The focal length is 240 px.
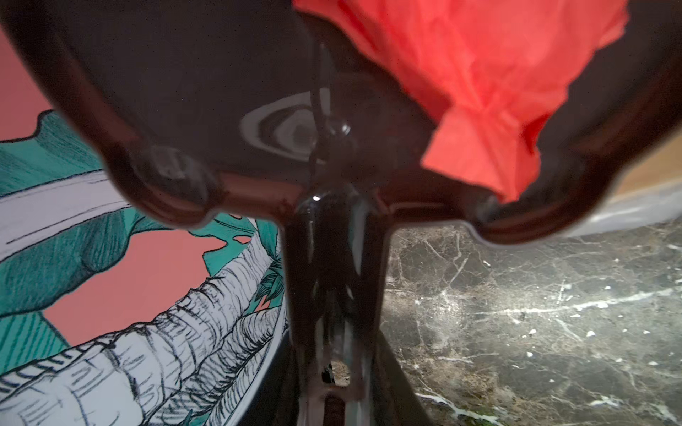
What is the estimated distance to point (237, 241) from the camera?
1.310 ft

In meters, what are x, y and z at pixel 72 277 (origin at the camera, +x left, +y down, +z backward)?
(0.251, 0.065, -0.229)

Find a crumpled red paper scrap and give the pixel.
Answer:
[480, 92]

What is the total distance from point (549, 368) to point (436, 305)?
0.481 feet

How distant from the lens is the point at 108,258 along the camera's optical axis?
254mm

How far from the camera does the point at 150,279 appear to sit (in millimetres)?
285

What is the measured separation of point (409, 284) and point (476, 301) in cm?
9.3

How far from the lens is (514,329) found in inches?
12.68

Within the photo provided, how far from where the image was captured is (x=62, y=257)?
0.740 feet

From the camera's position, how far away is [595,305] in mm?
280

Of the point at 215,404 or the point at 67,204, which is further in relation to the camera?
the point at 215,404

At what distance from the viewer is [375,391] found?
62 mm

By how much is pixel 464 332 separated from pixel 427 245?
5.11 inches

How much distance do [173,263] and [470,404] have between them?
1.539 feet

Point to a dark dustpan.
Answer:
[185, 92]

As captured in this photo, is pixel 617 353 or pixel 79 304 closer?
pixel 79 304

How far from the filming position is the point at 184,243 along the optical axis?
0.325 metres

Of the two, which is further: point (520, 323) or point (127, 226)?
point (520, 323)

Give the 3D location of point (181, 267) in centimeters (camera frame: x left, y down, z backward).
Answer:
(20.2, 7.6, -31.7)
